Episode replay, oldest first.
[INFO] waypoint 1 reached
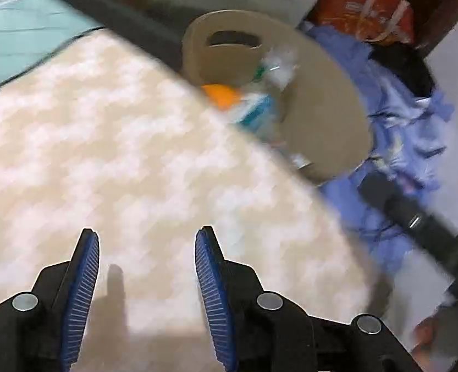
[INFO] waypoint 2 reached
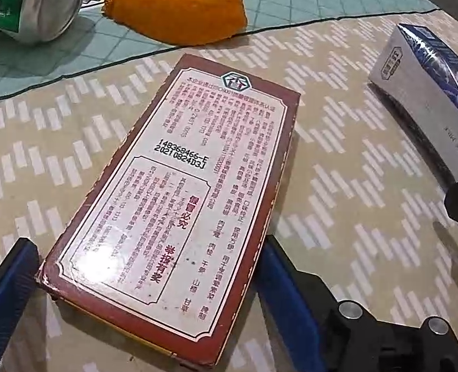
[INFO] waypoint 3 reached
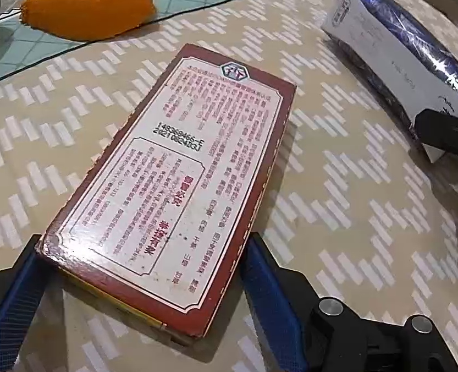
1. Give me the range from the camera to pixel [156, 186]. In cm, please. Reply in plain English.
Approximately 11.1 cm.
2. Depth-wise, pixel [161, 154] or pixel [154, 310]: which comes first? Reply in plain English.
Pixel [154, 310] is nearer.
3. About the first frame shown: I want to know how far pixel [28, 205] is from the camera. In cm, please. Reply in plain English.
Somewhere near 14.3 cm.
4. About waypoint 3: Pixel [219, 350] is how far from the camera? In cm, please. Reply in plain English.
That's 11.0 cm.
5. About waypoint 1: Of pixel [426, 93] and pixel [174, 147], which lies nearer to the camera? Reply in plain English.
It's pixel [174, 147].
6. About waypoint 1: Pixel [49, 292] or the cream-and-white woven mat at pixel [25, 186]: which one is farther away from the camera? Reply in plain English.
The cream-and-white woven mat at pixel [25, 186] is farther.
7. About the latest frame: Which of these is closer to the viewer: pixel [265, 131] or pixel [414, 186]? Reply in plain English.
That's pixel [265, 131].
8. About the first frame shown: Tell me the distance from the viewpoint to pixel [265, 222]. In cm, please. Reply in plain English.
The depth is 20.0 cm.
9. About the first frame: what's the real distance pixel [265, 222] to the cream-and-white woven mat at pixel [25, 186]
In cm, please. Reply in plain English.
About 13.5 cm, straight-line.
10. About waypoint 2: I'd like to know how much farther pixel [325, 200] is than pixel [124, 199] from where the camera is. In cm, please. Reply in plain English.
Around 4.7 cm deeper.
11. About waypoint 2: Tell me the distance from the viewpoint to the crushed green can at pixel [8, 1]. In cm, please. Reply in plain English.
That's 12.6 cm.
